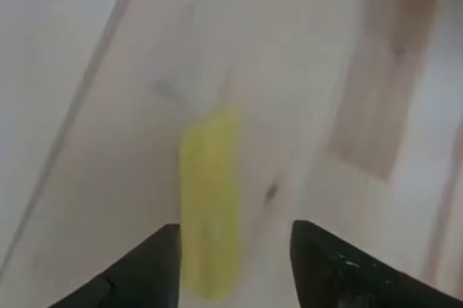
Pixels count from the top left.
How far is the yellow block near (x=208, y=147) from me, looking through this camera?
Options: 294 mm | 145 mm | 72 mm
145 mm
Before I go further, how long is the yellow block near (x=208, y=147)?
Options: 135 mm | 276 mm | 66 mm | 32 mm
66 mm
